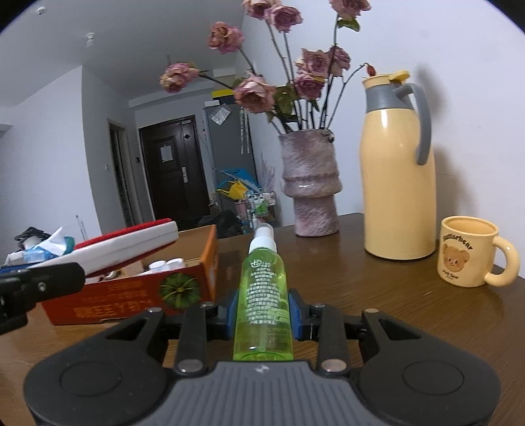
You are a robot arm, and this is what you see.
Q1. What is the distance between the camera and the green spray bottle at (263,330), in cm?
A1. ~10.9 cm.

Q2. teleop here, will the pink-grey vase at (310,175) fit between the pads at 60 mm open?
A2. No.

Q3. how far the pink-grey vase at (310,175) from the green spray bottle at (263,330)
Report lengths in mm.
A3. ~438 mm.

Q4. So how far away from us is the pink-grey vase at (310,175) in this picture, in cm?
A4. ~49.8 cm.

